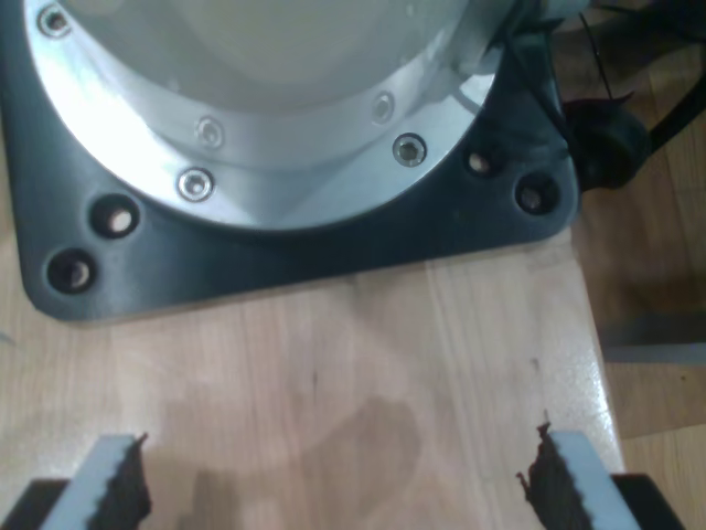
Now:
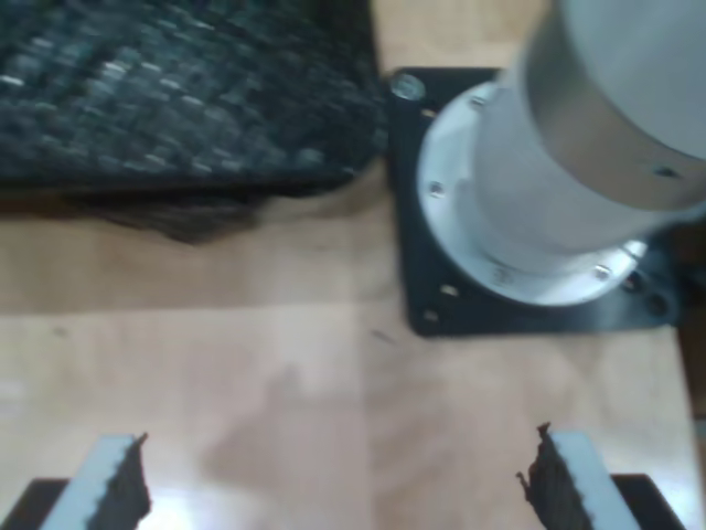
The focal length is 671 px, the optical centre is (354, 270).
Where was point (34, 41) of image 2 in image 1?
out of view
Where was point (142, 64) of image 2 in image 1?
out of view
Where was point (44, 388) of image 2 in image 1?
out of view
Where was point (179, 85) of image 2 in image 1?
out of view
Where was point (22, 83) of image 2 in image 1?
out of view
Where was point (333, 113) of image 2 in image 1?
out of view
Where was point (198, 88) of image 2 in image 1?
out of view
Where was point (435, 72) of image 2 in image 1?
out of view
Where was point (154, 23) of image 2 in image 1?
out of view
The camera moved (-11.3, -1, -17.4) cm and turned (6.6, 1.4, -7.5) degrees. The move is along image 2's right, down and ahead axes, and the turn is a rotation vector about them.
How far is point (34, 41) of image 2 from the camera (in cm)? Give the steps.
In image 1: out of view, so can't triangulate
Depth by eye ≈ 24.7 cm
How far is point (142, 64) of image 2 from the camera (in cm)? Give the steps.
In image 1: out of view, so can't triangulate
Depth by eye ≈ 25.1 cm
